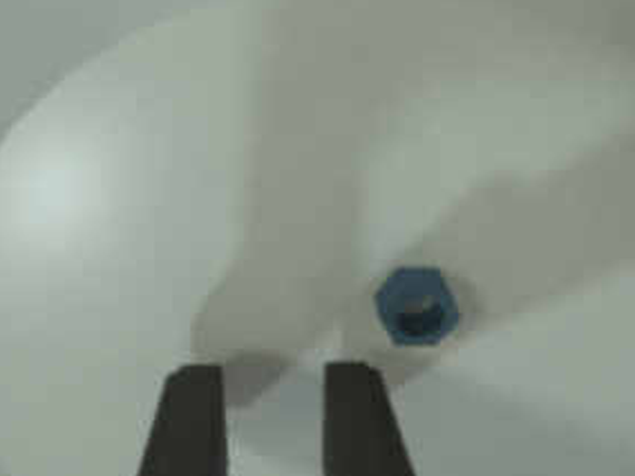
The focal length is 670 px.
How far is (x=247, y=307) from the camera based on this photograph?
0.09m

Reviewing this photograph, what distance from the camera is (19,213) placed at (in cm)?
8.3

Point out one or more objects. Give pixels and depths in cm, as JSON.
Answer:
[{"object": "plate", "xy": [258, 90], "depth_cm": 7.7}, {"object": "nut", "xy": [423, 320], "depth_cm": 9.4}]

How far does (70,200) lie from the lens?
0.272 feet

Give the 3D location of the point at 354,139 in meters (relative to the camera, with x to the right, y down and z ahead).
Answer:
(0.004, -0.012, 0.081)

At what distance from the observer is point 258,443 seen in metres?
0.11

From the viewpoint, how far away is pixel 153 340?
95 millimetres

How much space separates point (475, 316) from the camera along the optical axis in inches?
3.81

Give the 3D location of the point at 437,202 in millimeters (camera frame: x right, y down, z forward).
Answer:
(15, -5, 87)

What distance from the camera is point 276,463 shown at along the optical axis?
0.362 feet

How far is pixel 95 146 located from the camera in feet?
0.26
